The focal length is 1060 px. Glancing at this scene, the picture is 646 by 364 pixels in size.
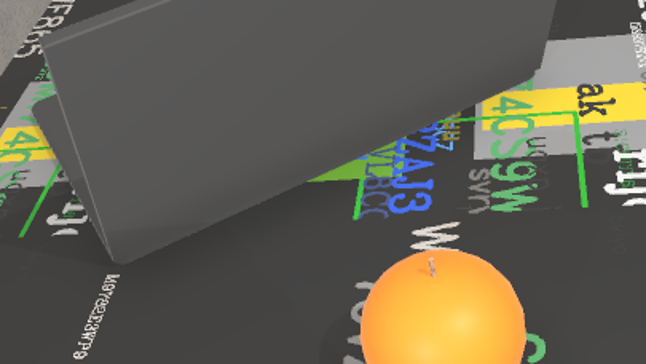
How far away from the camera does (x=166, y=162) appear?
0.591m

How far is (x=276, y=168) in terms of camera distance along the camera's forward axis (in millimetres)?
651

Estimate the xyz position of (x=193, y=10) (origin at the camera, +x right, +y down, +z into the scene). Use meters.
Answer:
(-0.062, -0.083, 0.510)

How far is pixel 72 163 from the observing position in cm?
72.3

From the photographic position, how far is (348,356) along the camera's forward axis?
55.6cm

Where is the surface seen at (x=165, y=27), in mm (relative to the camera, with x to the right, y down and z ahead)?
(-76, -74, 510)

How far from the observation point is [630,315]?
1.780 feet

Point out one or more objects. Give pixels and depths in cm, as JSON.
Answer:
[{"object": "laptop", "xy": [310, 51], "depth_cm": 58.0}]

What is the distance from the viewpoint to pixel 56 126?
2.508ft

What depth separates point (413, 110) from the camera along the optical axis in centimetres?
68.1

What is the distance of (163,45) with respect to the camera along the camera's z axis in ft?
1.701
